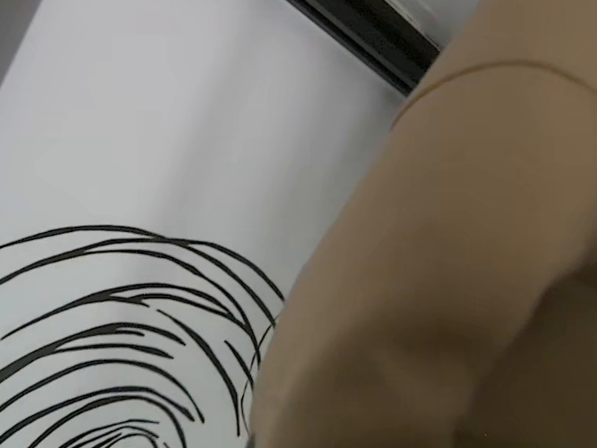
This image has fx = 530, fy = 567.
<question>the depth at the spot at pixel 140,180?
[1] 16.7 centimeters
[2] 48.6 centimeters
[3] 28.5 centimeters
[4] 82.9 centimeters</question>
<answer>3</answer>
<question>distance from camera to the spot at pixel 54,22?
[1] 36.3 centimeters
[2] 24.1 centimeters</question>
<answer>2</answer>
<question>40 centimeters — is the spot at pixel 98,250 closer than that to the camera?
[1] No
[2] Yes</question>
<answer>2</answer>
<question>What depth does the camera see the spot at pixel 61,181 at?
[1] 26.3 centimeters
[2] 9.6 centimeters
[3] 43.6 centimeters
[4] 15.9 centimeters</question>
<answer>1</answer>
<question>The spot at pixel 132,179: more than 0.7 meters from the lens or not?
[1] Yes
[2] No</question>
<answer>2</answer>
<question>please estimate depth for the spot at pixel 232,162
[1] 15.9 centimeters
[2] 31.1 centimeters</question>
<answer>2</answer>
